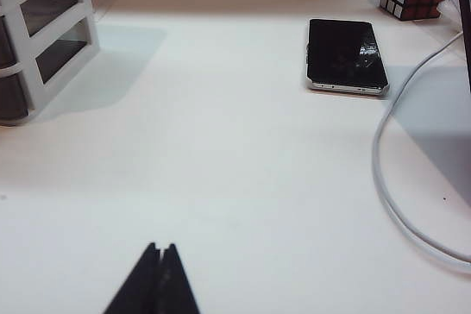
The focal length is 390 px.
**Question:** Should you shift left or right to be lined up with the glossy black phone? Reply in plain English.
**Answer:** Relative to my fingers, the glossy black phone is on my right.

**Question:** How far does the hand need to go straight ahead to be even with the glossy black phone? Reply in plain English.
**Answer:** In the gripper's forward direction, the gap from the tips to the glossy black phone measures 13.3 inches.

